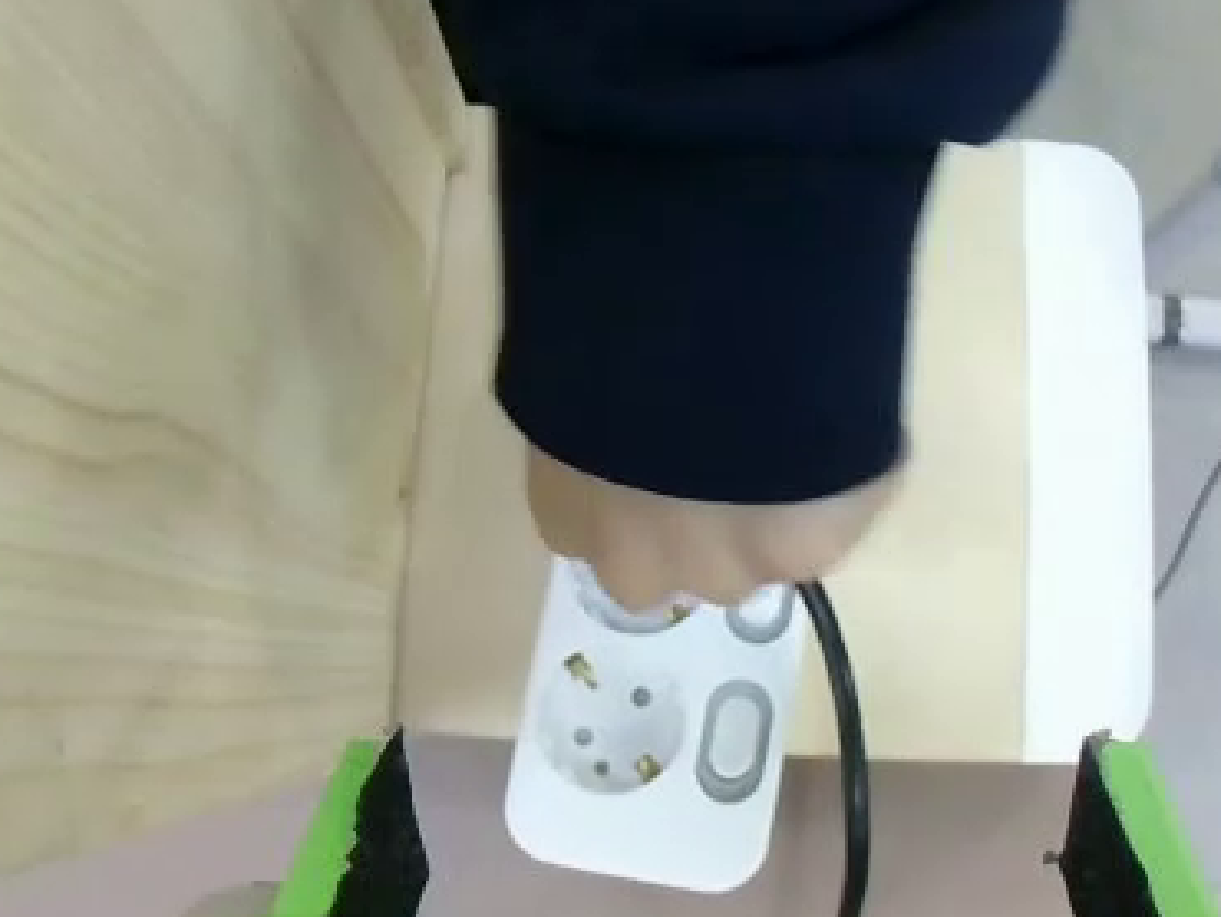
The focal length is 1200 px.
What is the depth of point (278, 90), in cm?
20.5
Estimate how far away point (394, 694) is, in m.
0.338
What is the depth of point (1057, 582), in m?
0.348
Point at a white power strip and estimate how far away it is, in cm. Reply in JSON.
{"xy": [658, 717], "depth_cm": 30.0}
